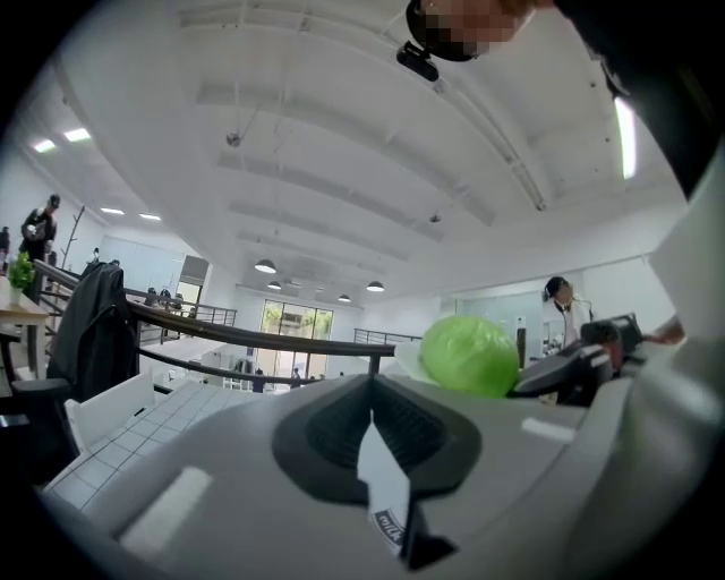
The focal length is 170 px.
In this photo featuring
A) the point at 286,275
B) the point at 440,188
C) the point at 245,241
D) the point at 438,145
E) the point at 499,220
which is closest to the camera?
the point at 438,145

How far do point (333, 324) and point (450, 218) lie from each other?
5049 millimetres

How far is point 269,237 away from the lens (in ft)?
14.32

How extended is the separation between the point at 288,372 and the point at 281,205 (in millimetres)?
5176

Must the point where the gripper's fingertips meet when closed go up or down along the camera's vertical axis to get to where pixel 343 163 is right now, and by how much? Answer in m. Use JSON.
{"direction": "up", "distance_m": 2.138}

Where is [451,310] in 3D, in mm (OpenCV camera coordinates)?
(2624, 658, 4942)

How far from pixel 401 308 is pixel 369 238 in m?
2.40

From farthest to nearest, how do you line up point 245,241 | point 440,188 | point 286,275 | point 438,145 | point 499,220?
point 286,275
point 245,241
point 499,220
point 440,188
point 438,145

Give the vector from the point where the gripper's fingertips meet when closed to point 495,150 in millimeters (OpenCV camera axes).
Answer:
(1590, -1783, 1344)

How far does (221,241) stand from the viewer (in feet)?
11.64

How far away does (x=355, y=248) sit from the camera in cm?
478.1

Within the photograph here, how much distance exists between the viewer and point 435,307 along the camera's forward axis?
4564 millimetres

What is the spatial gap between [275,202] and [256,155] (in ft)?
3.78

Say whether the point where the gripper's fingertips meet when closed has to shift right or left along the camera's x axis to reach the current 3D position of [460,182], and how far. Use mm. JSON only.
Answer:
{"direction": "right", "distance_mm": 1612}

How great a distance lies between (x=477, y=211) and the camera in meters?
2.88

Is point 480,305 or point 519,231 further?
point 480,305

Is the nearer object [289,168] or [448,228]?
[289,168]

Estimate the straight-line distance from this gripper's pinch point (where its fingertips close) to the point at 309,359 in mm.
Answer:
6427

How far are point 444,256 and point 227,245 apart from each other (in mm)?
5892

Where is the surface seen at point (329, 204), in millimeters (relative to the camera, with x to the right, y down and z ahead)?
(-789, -1815, 3378)

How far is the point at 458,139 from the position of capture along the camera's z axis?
1.72 m

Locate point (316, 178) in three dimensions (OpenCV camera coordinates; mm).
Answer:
(-912, -2051, 2764)

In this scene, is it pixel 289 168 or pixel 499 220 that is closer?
pixel 289 168

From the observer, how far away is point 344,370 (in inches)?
208.32

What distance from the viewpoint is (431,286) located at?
14.468 feet

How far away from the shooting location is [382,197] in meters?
3.14

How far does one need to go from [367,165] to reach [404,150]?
664mm
